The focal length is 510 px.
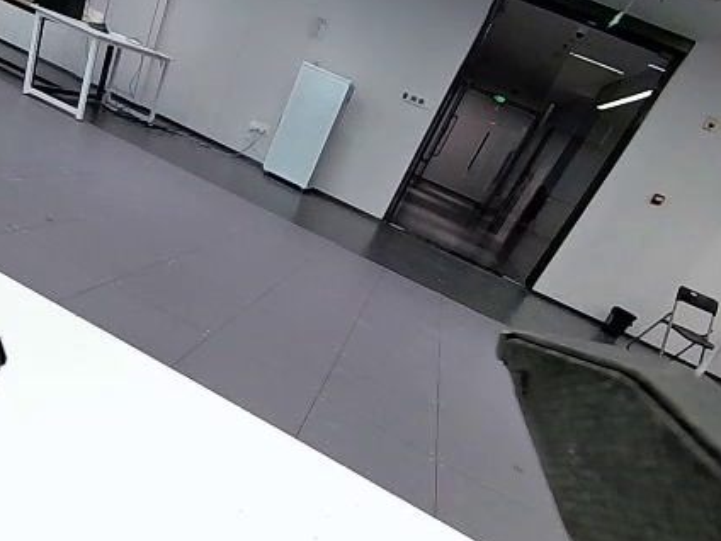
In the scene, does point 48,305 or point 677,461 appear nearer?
point 677,461

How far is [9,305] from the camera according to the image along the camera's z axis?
396mm

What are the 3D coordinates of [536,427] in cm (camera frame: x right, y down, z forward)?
(2.9, 2.7, 9.0)

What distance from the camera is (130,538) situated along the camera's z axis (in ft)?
0.85

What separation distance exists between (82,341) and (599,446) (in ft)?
1.36

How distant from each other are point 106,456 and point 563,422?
309mm

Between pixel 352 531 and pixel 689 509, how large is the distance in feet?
1.07

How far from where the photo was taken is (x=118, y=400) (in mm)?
354

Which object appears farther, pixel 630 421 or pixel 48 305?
pixel 48 305

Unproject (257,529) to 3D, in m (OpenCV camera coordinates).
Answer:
(-0.065, 0.166, 0.308)

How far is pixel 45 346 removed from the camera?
370 mm

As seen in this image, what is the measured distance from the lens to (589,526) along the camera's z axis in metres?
0.08

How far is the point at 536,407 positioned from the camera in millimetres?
90

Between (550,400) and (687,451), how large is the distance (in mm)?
26

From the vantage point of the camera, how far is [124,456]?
310mm

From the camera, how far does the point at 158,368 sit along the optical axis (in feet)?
1.34

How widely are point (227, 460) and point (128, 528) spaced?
94mm

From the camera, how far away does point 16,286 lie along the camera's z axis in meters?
0.42

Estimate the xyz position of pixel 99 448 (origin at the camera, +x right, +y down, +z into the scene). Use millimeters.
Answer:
(-170, 116, 306)
